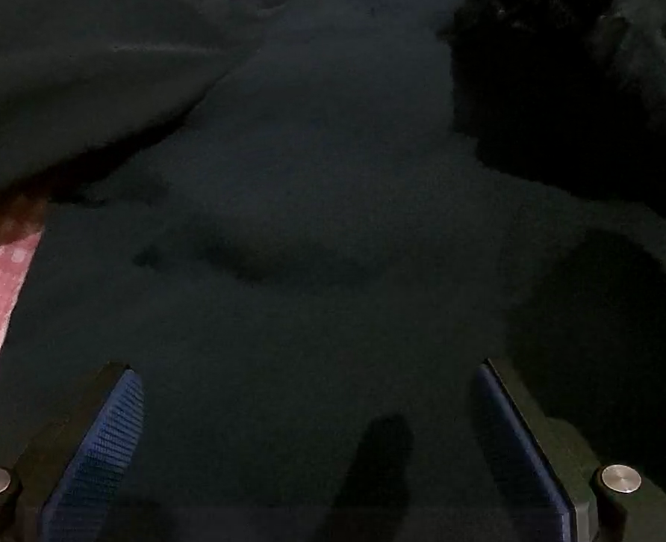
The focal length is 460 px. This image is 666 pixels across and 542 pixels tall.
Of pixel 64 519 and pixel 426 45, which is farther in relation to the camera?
pixel 426 45

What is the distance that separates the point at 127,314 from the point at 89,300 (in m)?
0.02

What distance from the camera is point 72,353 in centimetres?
13.5

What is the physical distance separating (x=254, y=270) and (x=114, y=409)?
0.07 meters

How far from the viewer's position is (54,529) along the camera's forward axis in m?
0.06

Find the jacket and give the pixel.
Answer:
[310,159]

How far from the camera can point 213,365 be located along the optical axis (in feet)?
0.45

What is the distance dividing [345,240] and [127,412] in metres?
0.09

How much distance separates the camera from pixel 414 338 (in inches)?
5.79

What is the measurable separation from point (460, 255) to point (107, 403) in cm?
11.8

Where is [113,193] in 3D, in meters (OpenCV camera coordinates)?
(-0.080, -0.027, 0.157)

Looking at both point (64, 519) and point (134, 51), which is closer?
point (64, 519)

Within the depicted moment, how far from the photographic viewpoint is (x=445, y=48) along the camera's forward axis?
0.18m

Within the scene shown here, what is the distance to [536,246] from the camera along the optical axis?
0.522 ft

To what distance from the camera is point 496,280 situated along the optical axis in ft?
0.51

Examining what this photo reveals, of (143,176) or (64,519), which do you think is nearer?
(64,519)

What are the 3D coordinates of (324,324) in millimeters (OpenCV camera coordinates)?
(-3, 17, 147)

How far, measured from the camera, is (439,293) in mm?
153
